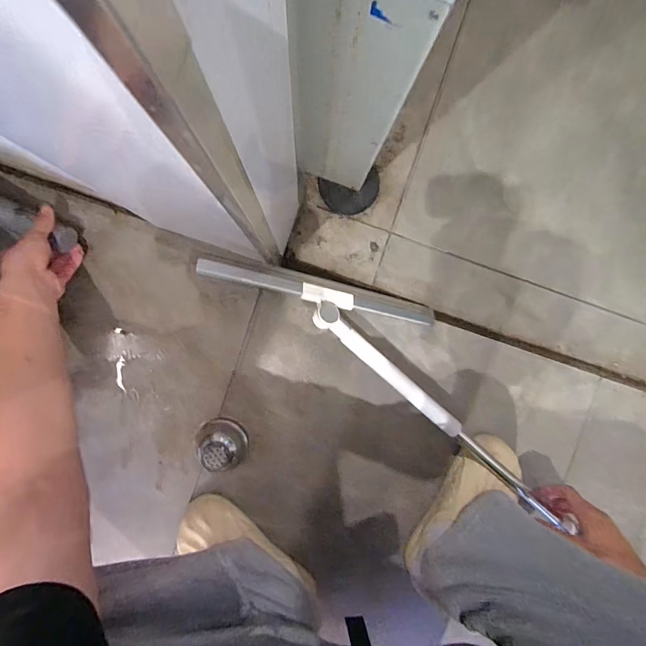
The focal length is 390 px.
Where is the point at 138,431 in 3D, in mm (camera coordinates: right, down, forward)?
(-300, 177, 641)

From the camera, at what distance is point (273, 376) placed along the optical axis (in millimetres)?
647

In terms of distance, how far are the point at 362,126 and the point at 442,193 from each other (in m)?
0.264

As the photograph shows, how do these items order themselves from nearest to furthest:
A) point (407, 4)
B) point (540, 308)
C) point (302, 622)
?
1. point (407, 4)
2. point (302, 622)
3. point (540, 308)

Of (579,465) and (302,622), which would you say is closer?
(302,622)

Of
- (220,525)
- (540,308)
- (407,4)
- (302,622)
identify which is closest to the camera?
(407,4)

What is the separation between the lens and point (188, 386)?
644mm

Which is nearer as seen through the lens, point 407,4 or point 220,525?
point 407,4

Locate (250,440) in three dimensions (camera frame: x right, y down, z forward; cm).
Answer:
(-11.9, 19.5, 65.0)

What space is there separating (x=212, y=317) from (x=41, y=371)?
0.288 m

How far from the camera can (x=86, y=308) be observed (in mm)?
617

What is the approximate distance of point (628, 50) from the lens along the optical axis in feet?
2.087

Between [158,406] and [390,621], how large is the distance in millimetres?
509

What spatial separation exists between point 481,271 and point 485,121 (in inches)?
9.59

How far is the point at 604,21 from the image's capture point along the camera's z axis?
0.641 m

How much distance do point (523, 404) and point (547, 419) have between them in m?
0.051

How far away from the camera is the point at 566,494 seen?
58.2cm

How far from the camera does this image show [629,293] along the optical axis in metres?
0.682

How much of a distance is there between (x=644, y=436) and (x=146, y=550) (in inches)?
33.91

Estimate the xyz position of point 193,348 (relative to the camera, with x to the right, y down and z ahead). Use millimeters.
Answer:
(-212, 42, 644)

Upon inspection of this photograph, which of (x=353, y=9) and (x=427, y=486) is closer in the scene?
(x=353, y=9)

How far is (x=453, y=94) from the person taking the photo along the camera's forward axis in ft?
2.078

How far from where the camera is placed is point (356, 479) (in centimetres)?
66.9
